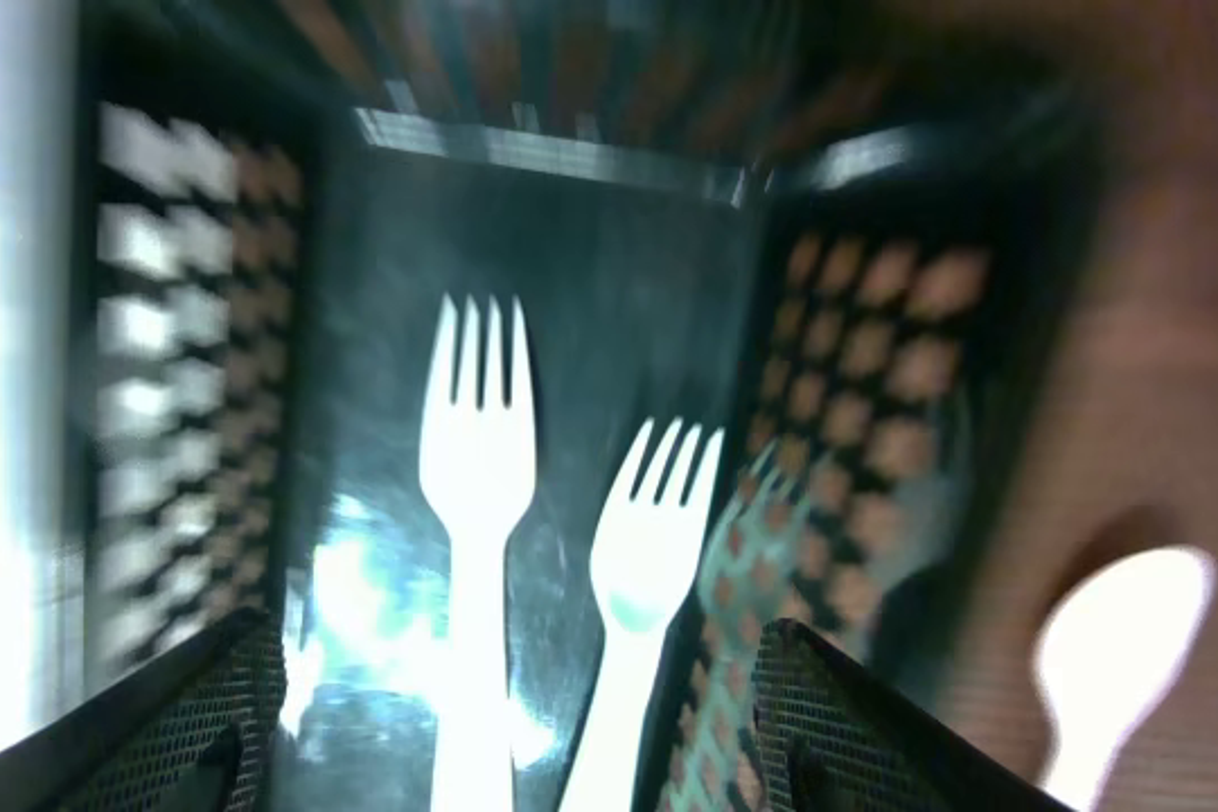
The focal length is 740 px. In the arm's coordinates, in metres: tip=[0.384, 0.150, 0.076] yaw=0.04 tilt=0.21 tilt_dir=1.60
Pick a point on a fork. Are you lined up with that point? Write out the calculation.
Fork: pixel (479, 431)
Where the gripper would land: (514, 481)
Offset right in the image ~ -0.009 m
Offset up in the image ~ 0.011 m
Image right, in the arm's axes = (cos(yaw), sin(yaw)) = (cos(0.04), sin(0.04)) = (0.999, 0.040)
Image up, in the arm's axes = (-sin(yaw), cos(yaw)) = (-0.040, 0.999)
Move = offset right * image right + offset up * image up = -0.009 * (0.999, 0.040) + 0.011 * (-0.040, 0.999) = (-0.009, 0.011) m
New position = tip + move = (0.384, 0.150) + (-0.009, 0.011) = (0.375, 0.161) m
Length of the move = sqrt((-0.009)**2 + 0.011**2) = 0.014 m
Lined up (within 0.02 m)? 0.014 < 0.02, so yes
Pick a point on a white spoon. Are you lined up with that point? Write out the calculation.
White spoon: pixel (1119, 630)
Where the gripper would land: (514, 481)
Offset right in the image ~ 0.156 m
Offset up in the image ~ -0.043 m
Image right, in the arm's axes = (cos(yaw), sin(yaw)) = (cos(0.04), sin(0.04)) = (0.999, 0.040)
Image up, in the arm's axes = (-sin(yaw), cos(yaw)) = (-0.040, 0.999)
Move = offset right * image right + offset up * image up = 0.156 * (0.999, 0.040) + (-0.043) * (-0.040, 0.999) = (0.158, -0.037) m
New position = tip + move = (0.384, 0.150) + (0.158, -0.037) = (0.542, 0.113) m
Length of the move = sqrt(0.158**2 + (-0.037)**2) = 0.162 m
Lined up (within 0.02 m)? 0.162 >= 0.02, so no
